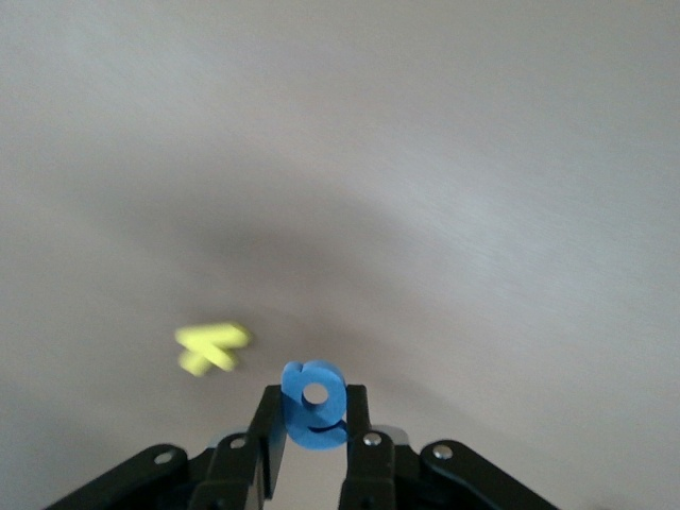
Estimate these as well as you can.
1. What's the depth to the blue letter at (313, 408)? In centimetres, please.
14.9 centimetres
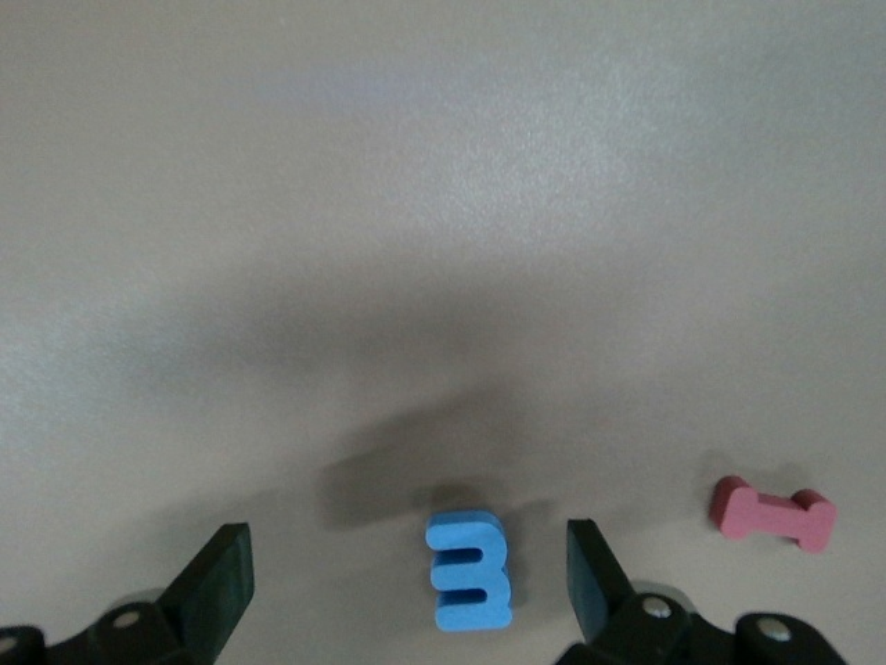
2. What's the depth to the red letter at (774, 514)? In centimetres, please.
15.8 centimetres
